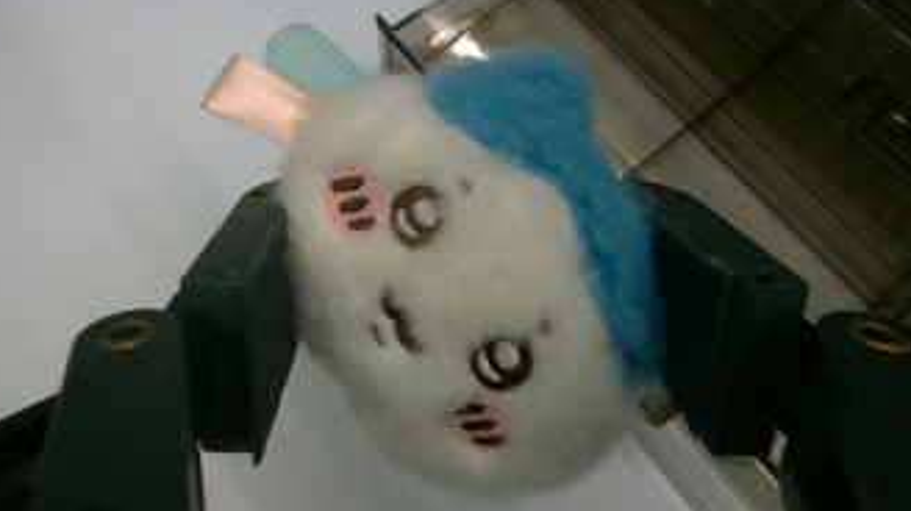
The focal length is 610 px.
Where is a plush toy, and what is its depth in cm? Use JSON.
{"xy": [470, 259], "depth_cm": 6.3}
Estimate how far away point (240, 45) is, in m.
0.21
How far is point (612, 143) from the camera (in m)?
0.19
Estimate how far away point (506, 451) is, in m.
0.07
